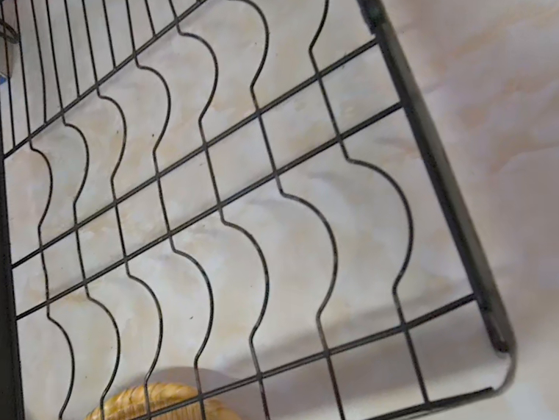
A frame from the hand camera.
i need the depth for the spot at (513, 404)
21.3 cm

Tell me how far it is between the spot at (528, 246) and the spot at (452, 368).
5.8 cm

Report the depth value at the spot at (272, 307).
26.6 cm

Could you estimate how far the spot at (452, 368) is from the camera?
22.7 cm

